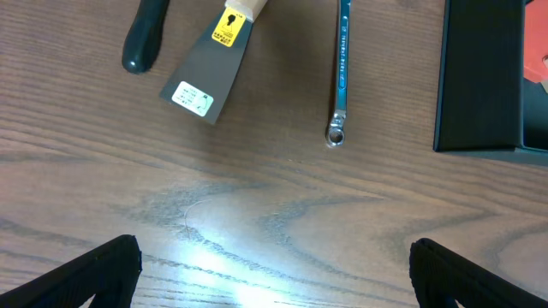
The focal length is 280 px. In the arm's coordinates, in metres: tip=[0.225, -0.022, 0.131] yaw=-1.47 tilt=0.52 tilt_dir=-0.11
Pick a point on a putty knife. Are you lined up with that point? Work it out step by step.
Putty knife: pixel (199, 85)
Where the gripper would land: (254, 203)
Offset right in the picture: about -0.048 m
Offset up in the picture: about 0.096 m
Picture right, in the arm's axes = (cos(yaw), sin(yaw)) = (cos(-1.47), sin(-1.47)) = (0.101, -0.995)
Picture up, in the arm's axes = (-sin(yaw), cos(yaw)) = (0.995, 0.101)
Move = offset right * picture right + offset up * picture up = -0.048 * (0.101, -0.995) + 0.096 * (0.995, 0.101) = (0.091, 0.057) m
Goal = tip + move = (0.225, -0.022) + (0.091, 0.057) = (0.316, 0.035) m
Length of the move = sqrt(0.091^2 + 0.057^2) = 0.107 m
Lined up (within 0.02 m)? 0.107 >= 0.02, so no
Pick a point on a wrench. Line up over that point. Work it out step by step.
Wrench: pixel (336, 128)
Where the gripper would land: (254, 203)
Offset right in the picture: about 0.068 m
Offset up in the picture: about 0.064 m
Picture right, in the arm's axes = (cos(yaw), sin(yaw)) = (cos(-1.47), sin(-1.47)) = (0.101, -0.995)
Picture up, in the arm's axes = (-sin(yaw), cos(yaw)) = (0.995, 0.101)
Move = offset right * picture right + offset up * picture up = 0.068 * (0.101, -0.995) + 0.064 * (0.995, 0.101) = (0.071, -0.061) m
Goal = tip + move = (0.225, -0.022) + (0.071, -0.061) = (0.296, -0.083) m
Length of the move = sqrt(0.071^2 + (-0.061)^2) = 0.094 m
Lined up before moving (within 0.02 m)? 0.094 >= 0.02, so no
